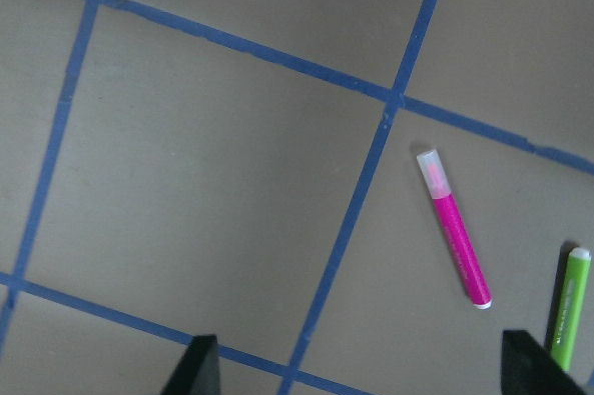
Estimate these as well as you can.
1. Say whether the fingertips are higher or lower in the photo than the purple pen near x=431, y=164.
lower
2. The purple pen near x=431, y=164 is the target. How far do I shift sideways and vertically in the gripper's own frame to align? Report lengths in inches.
right 2.7 inches / up 1.7 inches
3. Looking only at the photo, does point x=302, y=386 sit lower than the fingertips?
yes
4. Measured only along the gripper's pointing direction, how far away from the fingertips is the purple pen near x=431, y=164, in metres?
0.196 metres
